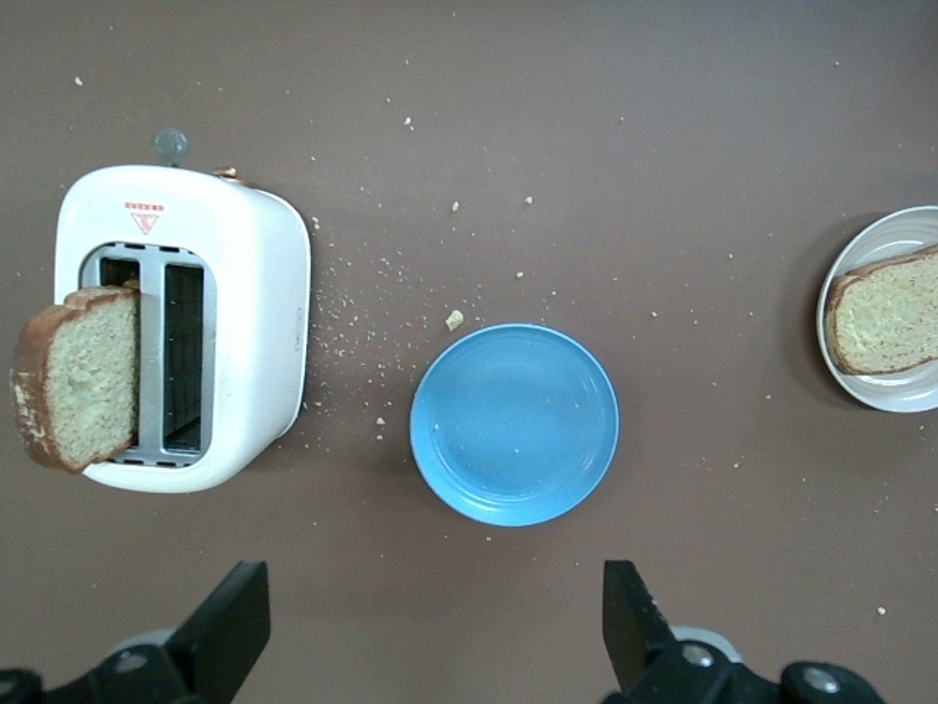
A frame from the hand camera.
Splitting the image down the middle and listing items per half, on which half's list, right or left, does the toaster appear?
left
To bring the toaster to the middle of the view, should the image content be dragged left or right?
right
